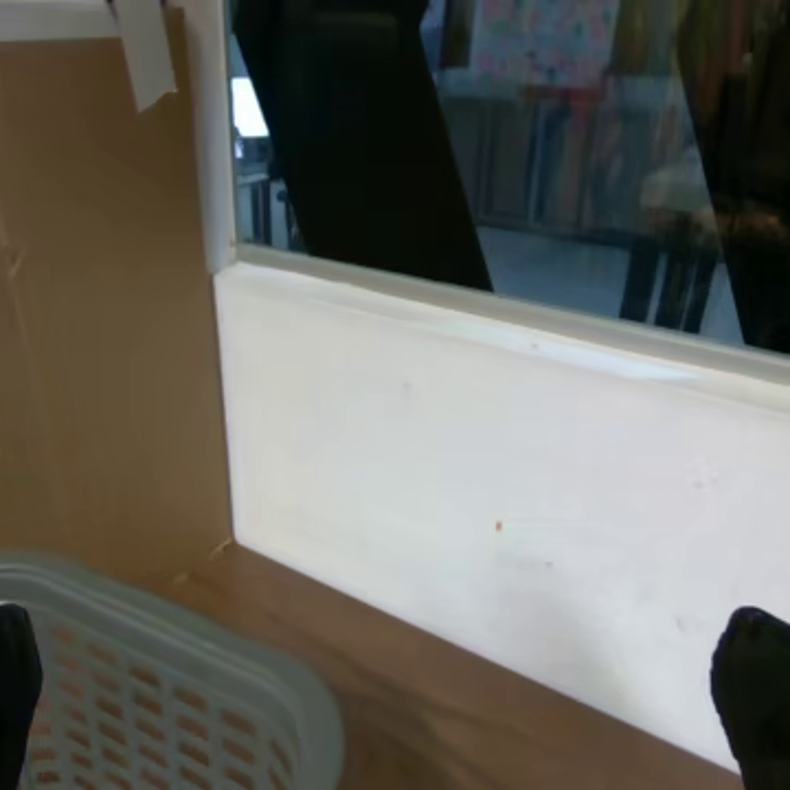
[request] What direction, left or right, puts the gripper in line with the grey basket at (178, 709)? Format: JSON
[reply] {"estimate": "left"}
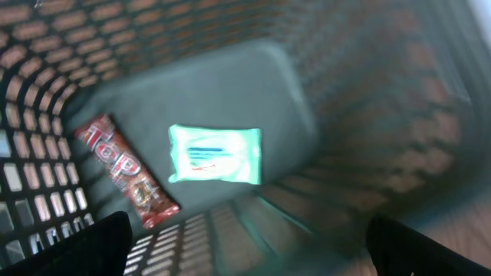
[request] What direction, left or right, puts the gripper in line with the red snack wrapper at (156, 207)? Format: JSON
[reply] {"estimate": "left"}
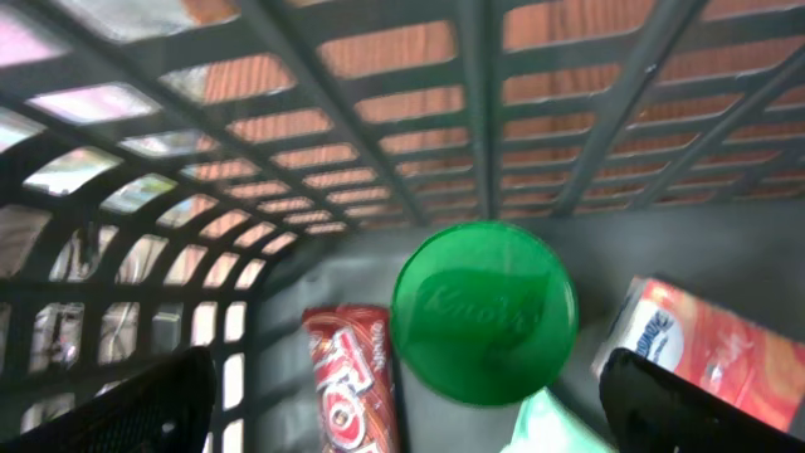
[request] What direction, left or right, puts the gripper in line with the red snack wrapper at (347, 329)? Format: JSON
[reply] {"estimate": "left"}
